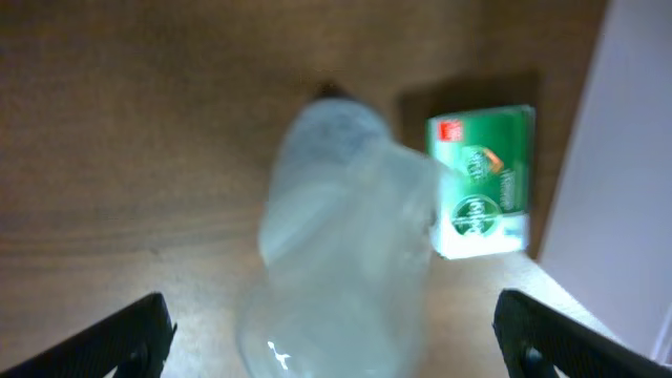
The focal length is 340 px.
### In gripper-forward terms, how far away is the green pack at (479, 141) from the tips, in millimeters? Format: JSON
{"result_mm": 112}

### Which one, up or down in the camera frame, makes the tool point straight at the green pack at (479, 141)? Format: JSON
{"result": "up"}

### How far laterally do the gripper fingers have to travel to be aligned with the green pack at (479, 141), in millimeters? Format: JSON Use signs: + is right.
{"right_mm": 79}

